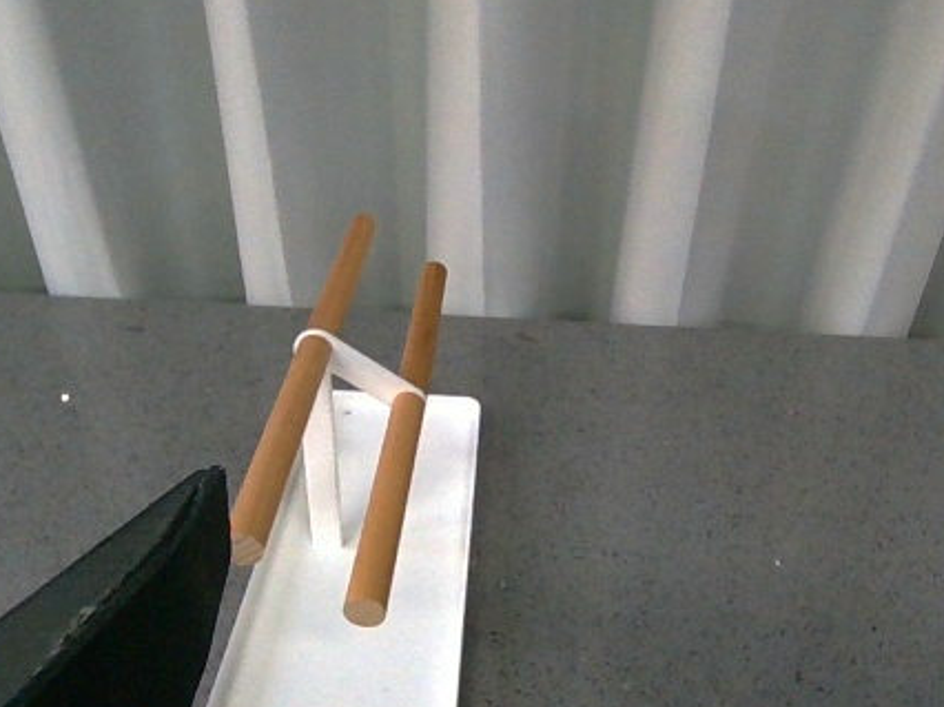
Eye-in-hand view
[request] Horizontal alignment with the white tray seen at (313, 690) requires moving which way, left or right?
[reply] left
[request] Using the camera on my hand, how far up or down is the white tray from where I point?
[reply] 27.4 centimeters down
[request] From this vantage point, how far off is the white tray?
[reply] 39.9 centimeters
